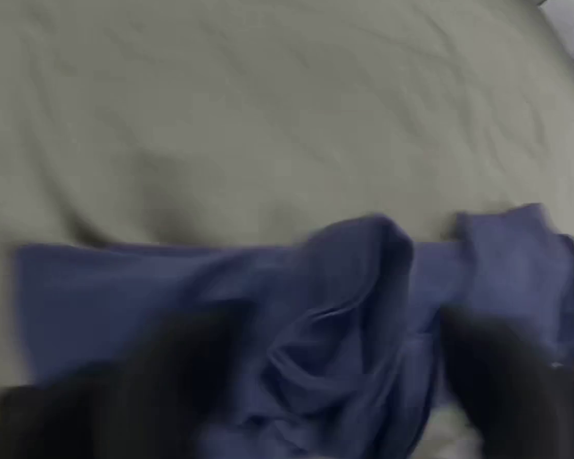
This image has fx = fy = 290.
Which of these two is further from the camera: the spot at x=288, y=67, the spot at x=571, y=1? spot at x=571, y=1
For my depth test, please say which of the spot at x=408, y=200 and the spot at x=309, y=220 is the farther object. spot at x=408, y=200
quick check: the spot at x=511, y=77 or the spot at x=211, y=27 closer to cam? spot at x=211, y=27
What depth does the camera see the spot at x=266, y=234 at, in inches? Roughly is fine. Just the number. 6
